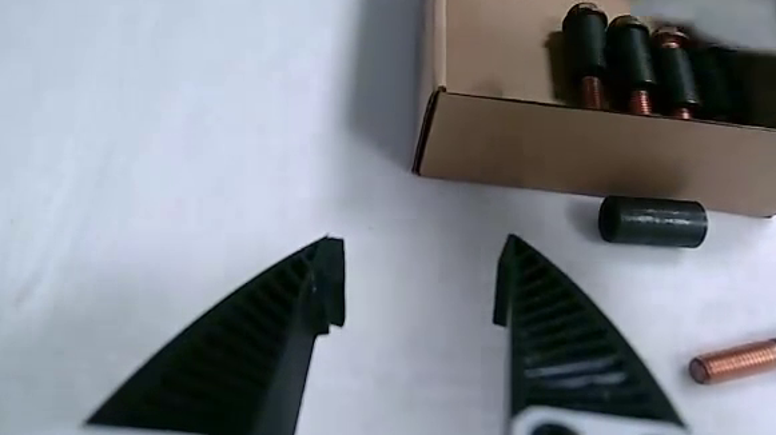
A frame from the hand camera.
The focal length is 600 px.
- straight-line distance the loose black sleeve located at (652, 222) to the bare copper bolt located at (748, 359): 2.2 in.
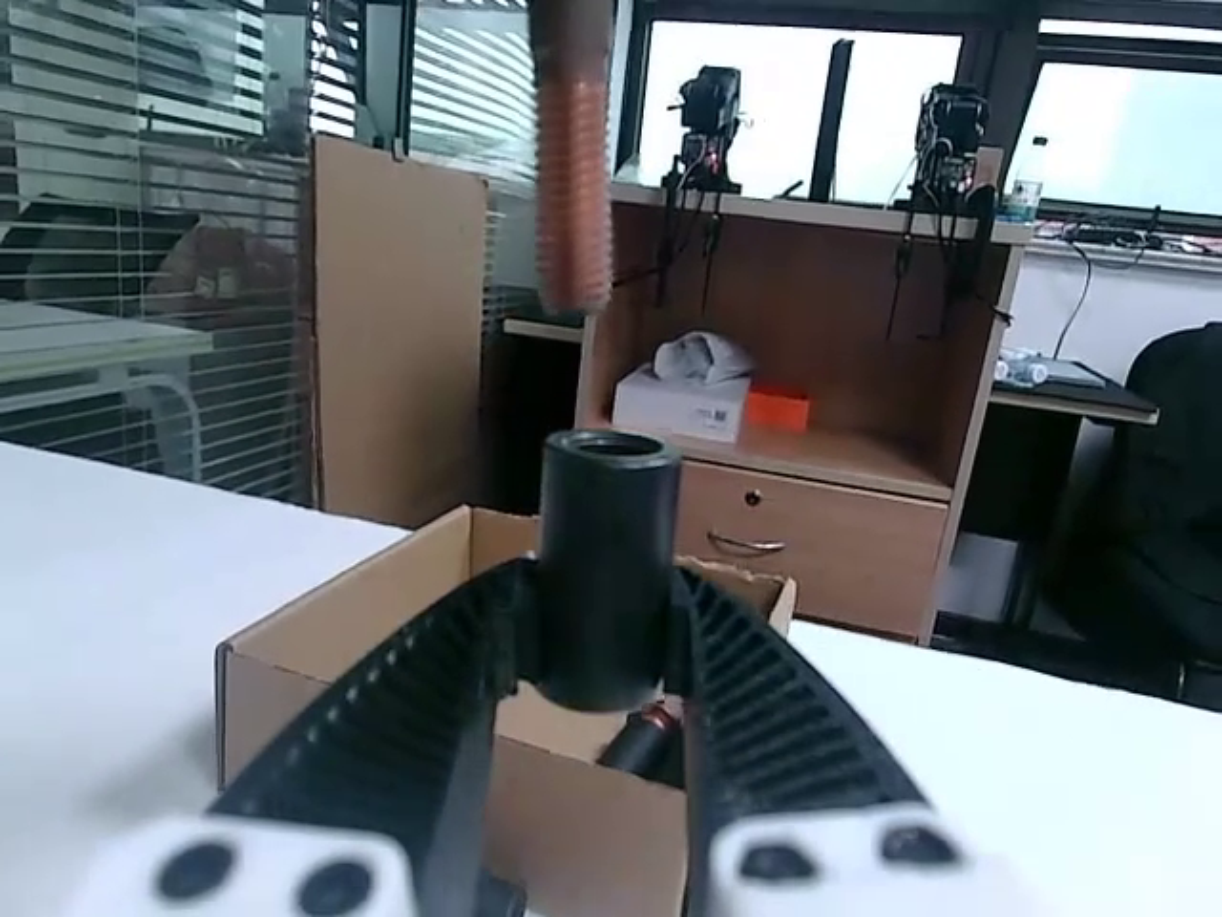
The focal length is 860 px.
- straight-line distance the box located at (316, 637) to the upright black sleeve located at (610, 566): 8.4 in.
